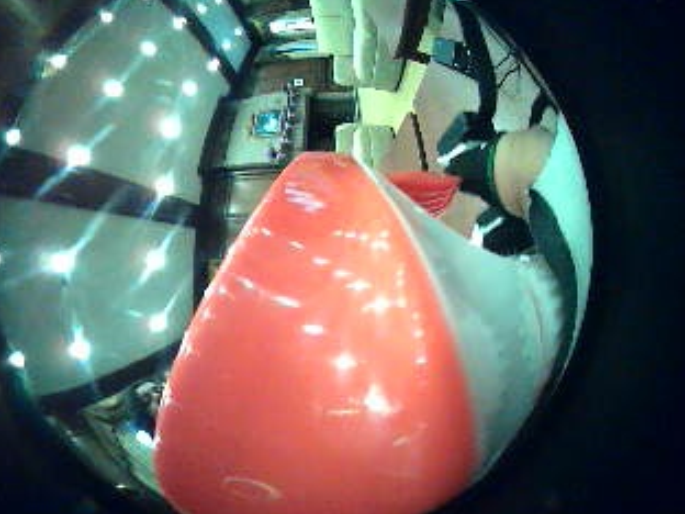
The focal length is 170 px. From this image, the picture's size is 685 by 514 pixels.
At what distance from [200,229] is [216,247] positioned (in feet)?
2.315

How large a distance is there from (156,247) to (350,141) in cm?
413.1

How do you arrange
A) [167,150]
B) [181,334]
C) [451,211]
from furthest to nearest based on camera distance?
[181,334]
[167,150]
[451,211]

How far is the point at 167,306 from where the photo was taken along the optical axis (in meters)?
2.436

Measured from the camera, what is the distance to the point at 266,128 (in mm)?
3177

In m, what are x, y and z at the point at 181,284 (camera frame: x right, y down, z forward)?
(-3.744, 0.764, 2.847)

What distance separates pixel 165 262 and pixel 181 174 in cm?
215.1

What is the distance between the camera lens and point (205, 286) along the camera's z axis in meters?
3.371

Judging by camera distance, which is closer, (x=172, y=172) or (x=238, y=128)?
(x=172, y=172)

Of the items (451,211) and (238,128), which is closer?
(451,211)

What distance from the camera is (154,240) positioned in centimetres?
209.7

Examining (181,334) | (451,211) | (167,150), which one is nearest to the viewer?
(451,211)

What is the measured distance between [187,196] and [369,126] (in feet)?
13.944

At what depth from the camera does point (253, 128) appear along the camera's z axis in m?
3.146

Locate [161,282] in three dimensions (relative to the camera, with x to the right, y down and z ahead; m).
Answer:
(-3.776, 0.662, 2.289)

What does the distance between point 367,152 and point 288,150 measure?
267.1cm

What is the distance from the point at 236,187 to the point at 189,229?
164.1cm

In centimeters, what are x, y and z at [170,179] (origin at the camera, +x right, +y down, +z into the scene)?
(-369.4, -171.6, 222.4)

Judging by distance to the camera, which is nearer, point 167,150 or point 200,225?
point 167,150

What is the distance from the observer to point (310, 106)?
11.098 feet

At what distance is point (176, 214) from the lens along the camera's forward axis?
2607 mm

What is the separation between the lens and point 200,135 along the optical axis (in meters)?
2.726

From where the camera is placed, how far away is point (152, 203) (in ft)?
6.294
